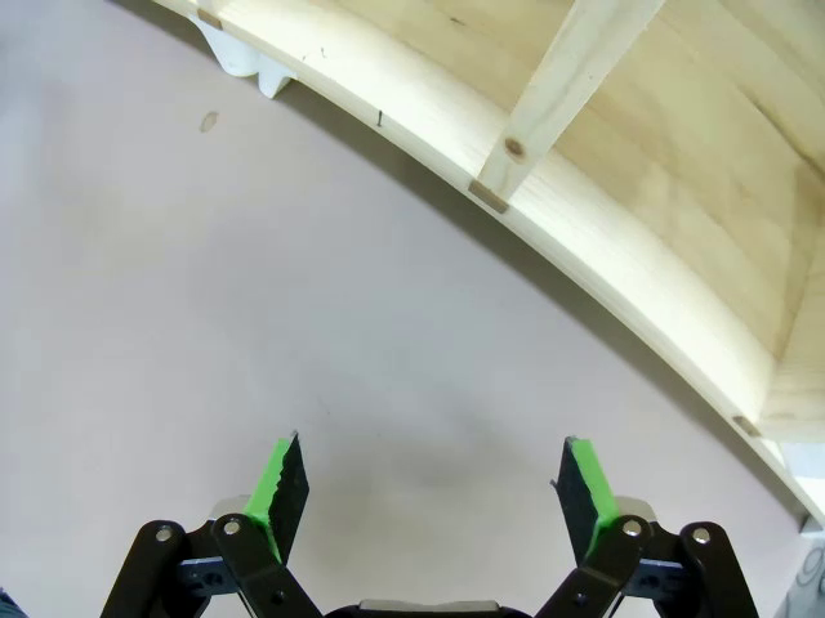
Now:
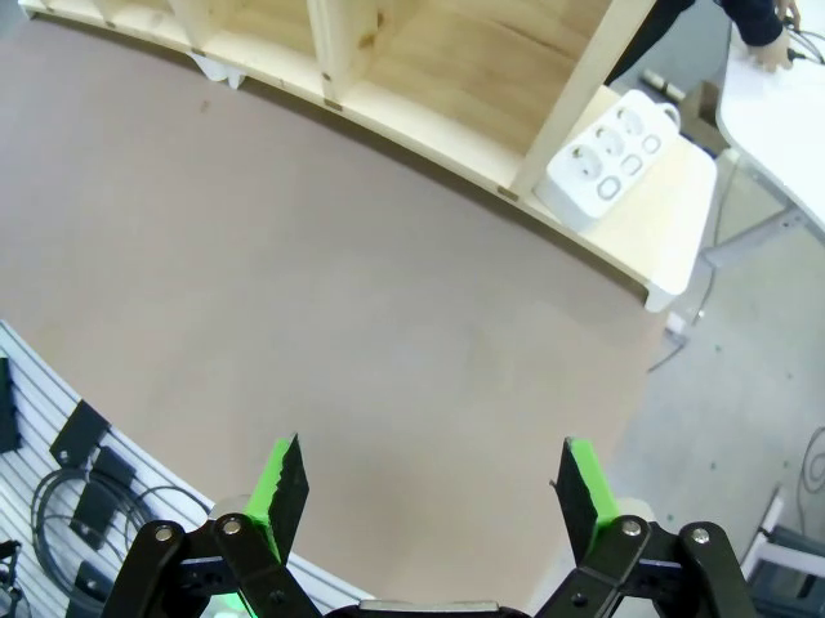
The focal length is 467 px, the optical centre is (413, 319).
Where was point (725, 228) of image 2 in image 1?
hidden
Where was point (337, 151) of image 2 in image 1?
[455, 267]
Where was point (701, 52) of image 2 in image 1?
hidden
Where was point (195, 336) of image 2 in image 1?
hidden
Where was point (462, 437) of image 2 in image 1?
out of view
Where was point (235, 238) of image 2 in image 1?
[248, 417]
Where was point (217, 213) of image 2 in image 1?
[214, 356]
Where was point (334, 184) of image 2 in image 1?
[446, 338]
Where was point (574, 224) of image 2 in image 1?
[802, 475]
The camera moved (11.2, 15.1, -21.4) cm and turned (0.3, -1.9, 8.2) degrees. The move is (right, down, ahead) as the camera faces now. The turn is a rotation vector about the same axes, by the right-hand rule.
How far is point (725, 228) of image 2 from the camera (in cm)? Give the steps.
In image 1: hidden, so can't triangulate
Depth by eye ~ 157.5 cm
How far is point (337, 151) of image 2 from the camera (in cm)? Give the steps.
In image 1: (455, 267)
Lens distortion: too large to triangulate
Depth by eye ~ 48.1 cm
